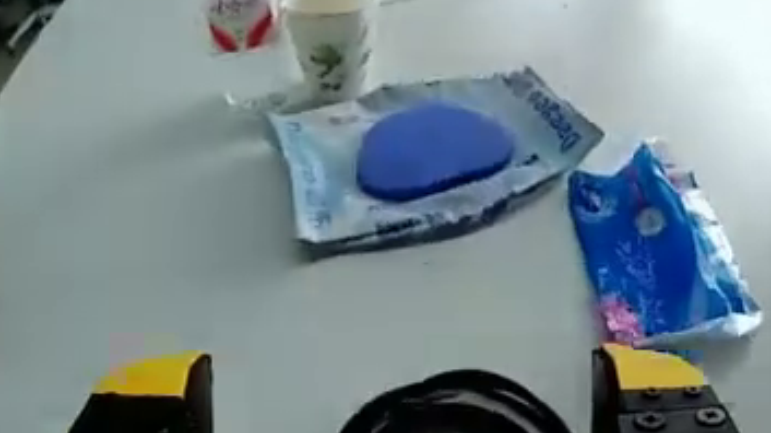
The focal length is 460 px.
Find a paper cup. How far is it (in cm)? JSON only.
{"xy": [324, 16], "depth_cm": 30.6}
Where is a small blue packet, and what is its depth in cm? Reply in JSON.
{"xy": [658, 254], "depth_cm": 23.8}
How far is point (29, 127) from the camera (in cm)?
34.8
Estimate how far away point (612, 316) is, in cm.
21.7
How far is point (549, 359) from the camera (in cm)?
20.9
